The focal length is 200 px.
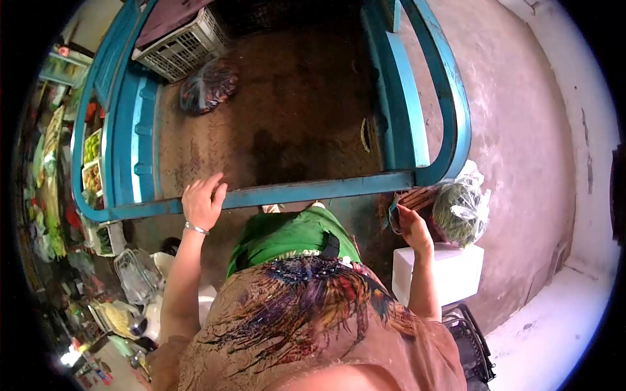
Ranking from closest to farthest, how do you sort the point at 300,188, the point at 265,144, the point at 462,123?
the point at 462,123, the point at 300,188, the point at 265,144

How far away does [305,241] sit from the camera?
1.316 ft

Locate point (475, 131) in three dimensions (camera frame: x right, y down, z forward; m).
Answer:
(1.158, -0.483, 1.114)

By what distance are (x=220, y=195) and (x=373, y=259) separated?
1150mm

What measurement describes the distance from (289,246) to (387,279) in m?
1.105

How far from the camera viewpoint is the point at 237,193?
38.7 centimetres

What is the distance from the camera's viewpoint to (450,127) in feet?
0.807

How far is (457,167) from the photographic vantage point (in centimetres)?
27.2

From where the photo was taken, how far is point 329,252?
373 millimetres

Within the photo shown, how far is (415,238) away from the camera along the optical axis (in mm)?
495

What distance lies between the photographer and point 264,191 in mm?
399

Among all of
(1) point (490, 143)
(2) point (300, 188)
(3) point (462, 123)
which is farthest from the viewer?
(1) point (490, 143)

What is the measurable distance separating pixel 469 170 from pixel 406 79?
3.454 feet

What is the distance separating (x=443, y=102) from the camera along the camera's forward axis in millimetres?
246

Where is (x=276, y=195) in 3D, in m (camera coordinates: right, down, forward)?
(-0.090, -0.002, 0.401)

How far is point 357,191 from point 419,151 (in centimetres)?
16.2

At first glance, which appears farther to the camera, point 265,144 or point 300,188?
point 265,144

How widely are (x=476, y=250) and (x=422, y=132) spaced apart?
3.214 feet

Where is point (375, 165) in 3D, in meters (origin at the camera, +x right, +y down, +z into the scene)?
(0.195, -0.109, 0.686)

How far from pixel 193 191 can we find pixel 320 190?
0.276 meters

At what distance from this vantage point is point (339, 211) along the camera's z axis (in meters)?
1.324

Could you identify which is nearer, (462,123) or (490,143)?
(462,123)

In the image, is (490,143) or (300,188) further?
(490,143)
